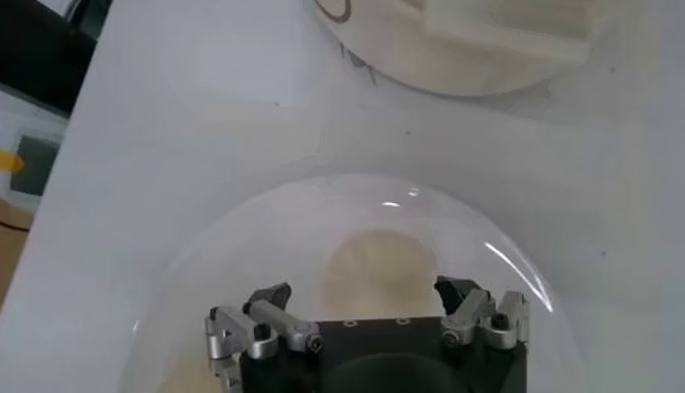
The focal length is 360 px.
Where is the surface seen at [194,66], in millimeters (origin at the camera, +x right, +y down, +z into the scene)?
(-122, -107, 299)

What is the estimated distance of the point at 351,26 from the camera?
278 millimetres

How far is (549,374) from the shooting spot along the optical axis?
26.6 cm

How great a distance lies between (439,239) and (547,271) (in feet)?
0.332

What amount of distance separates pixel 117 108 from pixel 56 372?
195 mm

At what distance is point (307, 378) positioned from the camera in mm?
129

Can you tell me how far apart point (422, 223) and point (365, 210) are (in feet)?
0.148

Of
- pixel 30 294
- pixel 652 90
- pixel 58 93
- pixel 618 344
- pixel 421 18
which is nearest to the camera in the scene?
pixel 421 18

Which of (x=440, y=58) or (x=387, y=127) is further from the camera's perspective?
(x=387, y=127)

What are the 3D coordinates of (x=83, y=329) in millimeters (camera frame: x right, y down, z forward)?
(-182, 94, 251)

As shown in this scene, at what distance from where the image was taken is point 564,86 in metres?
0.332

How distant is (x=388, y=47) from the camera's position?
0.873ft

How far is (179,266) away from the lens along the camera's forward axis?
250 mm

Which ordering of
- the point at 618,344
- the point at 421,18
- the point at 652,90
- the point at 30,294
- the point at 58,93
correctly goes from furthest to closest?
the point at 58,93 → the point at 652,90 → the point at 618,344 → the point at 30,294 → the point at 421,18

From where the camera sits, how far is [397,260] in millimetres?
272

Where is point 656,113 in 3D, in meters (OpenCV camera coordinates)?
(0.295, -0.078, 0.336)

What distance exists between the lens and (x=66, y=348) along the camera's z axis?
247 millimetres

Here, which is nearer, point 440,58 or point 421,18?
point 421,18

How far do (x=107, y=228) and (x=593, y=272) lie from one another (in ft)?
1.274

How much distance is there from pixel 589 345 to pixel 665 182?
16.6 centimetres

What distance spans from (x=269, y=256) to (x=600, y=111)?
1.059ft

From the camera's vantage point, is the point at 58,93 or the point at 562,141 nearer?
the point at 562,141

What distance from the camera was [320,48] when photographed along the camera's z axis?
315 mm
